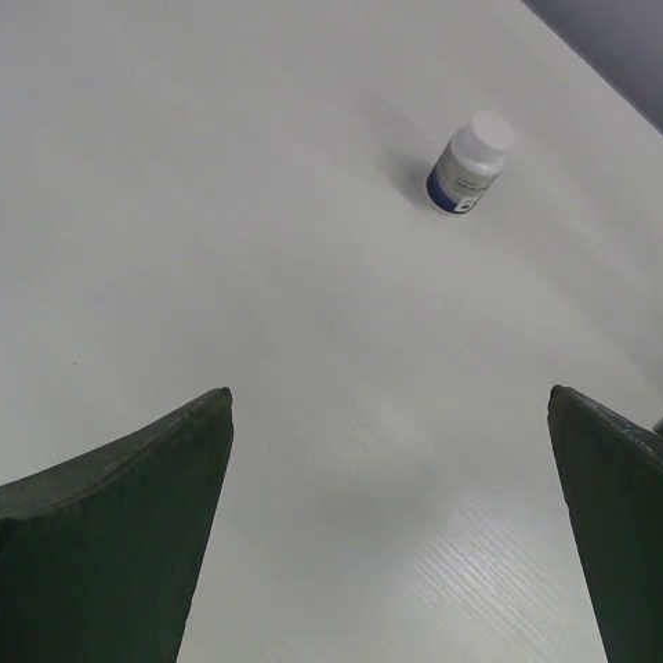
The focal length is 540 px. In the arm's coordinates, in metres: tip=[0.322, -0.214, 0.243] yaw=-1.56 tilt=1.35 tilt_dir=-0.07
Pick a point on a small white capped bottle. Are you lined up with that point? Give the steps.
Small white capped bottle: pixel (468, 163)
Spot straight below the gripper: (284, 513)
Offset right in the picture ≈ 0.118 m
Offset up in the picture ≈ 0.266 m
Picture right, in the arm's axes = (cos(yaw), sin(yaw)) = (cos(-1.56), sin(-1.56)) = (0.011, -1.000)
Picture up, in the arm's axes = (-sin(yaw), cos(yaw)) = (1.000, 0.011)
Move = offset right · picture right + offset up · picture up = 0.118 · (0.011, -1.000) + 0.266 · (1.000, 0.011) = (0.267, -0.115) m
New position = tip + move = (0.322, -0.214) + (0.267, -0.115) = (0.589, -0.329) m
Distance to move = √(0.267² + (-0.115)²) = 0.291 m
Lined up (within 0.02 m)? 0.291 ≥ 0.02, so no
